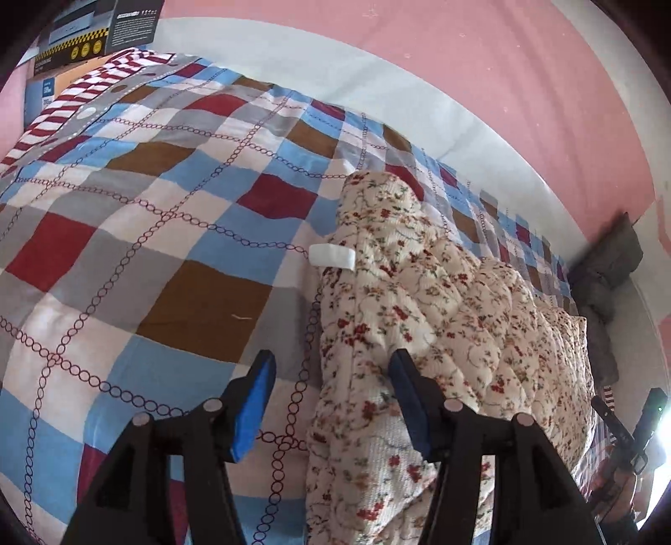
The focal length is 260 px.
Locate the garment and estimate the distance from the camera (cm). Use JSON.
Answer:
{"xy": [440, 293], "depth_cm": 15.5}

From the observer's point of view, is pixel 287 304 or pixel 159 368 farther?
pixel 287 304

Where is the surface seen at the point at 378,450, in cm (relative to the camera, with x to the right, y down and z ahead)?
(1.9, 6.9, 9.2)

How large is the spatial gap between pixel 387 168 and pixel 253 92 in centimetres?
26.9

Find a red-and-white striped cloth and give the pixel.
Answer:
(75,100)

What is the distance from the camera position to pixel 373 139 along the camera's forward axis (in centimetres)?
41.4

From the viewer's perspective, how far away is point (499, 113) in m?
0.399

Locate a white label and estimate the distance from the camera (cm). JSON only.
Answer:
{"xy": [333, 255], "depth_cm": 15.1}

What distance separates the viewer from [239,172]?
250 mm

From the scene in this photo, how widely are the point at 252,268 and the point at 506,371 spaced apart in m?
0.199

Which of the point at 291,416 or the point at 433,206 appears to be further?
the point at 433,206

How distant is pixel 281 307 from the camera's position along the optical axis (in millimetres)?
188

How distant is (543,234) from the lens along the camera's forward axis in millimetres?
637

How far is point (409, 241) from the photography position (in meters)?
0.170

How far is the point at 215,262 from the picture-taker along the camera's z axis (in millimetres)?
183

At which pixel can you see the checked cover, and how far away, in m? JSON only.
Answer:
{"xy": [146, 251], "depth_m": 0.157}

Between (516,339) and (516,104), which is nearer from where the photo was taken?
(516,339)

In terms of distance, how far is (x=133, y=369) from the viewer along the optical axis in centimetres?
11.4

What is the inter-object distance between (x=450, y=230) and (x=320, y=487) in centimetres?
37.7

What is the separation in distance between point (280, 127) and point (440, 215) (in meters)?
0.280

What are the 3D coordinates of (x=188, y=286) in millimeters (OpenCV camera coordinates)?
(-101, 0, 162)
